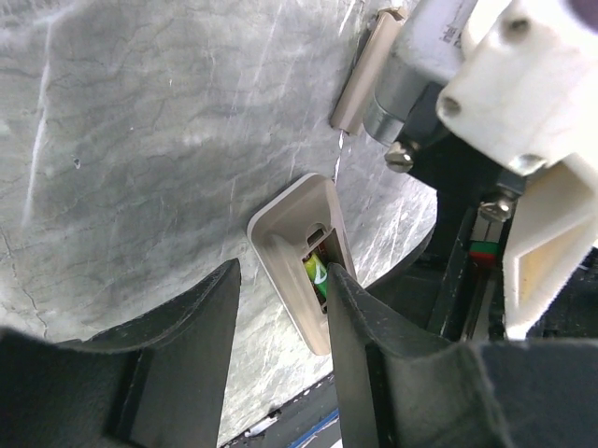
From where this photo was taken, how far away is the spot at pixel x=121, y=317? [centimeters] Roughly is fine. Around 15 cm.
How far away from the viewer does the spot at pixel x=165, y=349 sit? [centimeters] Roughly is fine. That's 7 cm.
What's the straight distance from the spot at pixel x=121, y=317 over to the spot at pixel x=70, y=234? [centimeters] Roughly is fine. Straight line: 4 cm.
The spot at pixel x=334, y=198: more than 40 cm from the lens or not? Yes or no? no
